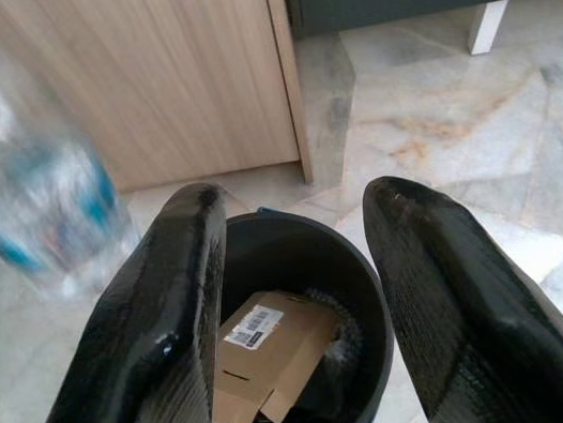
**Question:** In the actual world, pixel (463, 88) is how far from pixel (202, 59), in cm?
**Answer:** It's about 61.2 cm.

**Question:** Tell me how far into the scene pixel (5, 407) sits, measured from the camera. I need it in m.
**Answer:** Roughly 0.826 m from the viewpoint.

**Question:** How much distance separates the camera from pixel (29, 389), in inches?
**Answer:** Pixel (29, 389) sits about 32.8 in away.

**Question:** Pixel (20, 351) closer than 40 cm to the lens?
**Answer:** no

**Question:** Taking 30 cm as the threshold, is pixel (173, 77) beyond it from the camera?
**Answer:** yes

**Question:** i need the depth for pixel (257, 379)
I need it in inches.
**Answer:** The camera is 22.0 in from pixel (257, 379).

